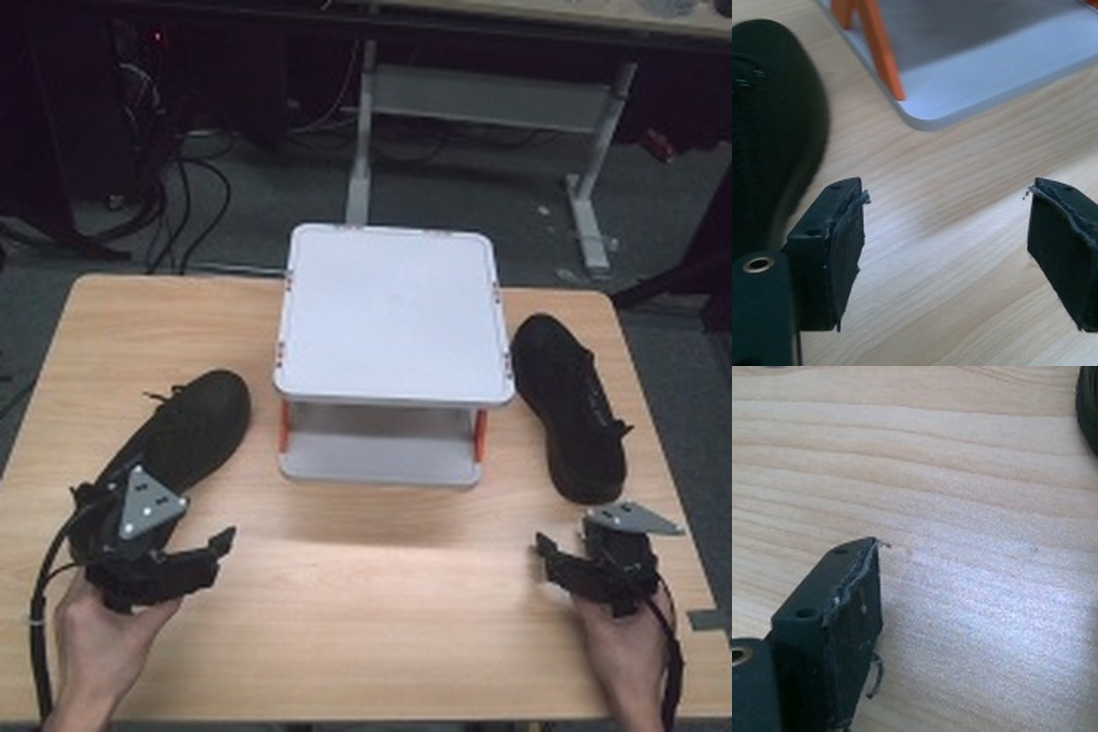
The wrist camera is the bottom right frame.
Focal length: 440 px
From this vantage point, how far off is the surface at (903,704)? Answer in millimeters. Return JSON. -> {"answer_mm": 100}
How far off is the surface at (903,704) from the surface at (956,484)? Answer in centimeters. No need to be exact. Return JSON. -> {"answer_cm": 6}
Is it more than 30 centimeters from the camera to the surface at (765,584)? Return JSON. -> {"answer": false}
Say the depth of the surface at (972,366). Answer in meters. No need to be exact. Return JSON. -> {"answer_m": 0.15}
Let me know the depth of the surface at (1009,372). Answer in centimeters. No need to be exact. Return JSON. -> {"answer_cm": 15}
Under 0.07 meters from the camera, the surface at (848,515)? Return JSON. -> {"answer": false}
